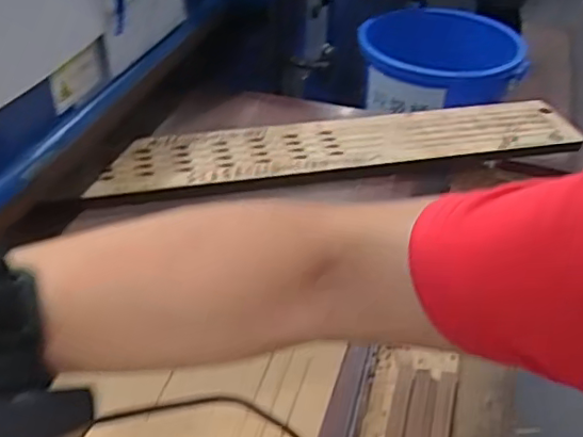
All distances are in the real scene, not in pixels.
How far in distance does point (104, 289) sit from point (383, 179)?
621mm

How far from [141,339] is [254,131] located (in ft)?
2.072

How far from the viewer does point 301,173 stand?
838 mm

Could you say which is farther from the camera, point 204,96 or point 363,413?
point 204,96

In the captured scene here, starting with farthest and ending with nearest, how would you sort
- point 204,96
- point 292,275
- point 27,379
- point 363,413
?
point 204,96, point 363,413, point 292,275, point 27,379

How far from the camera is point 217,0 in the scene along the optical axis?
1.007 metres

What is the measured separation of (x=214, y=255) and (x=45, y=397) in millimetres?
99

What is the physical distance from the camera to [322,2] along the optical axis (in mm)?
1299

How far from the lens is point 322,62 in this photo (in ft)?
3.838

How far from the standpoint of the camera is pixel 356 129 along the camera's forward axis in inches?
36.59

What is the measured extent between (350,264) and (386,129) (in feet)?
2.104

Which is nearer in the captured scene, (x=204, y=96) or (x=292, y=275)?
(x=292, y=275)

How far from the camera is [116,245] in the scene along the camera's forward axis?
29.9 cm

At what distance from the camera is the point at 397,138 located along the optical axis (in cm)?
91.6

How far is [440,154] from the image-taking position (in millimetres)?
892

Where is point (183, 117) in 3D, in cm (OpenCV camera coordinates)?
(-18.4, -17.2, 109.0)

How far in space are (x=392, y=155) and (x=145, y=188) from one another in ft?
1.089

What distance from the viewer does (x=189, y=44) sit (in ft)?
3.385

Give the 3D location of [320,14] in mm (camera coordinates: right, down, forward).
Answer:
(58, -414, 1306)

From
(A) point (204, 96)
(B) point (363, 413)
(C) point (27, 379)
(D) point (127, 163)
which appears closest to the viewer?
(C) point (27, 379)

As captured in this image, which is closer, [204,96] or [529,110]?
[529,110]

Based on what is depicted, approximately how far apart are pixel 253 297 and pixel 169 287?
1.63 inches

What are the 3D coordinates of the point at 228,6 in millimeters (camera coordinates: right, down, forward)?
(-102, -342, 1034)
